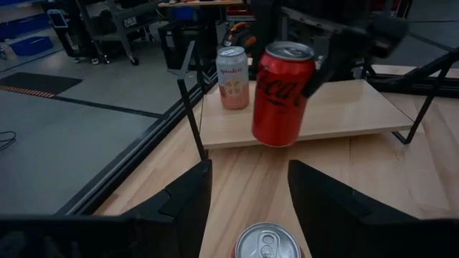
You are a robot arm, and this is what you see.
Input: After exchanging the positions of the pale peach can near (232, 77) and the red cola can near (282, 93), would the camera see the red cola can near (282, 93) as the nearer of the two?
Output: no
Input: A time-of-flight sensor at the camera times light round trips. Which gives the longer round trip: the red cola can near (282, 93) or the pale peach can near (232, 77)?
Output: the pale peach can
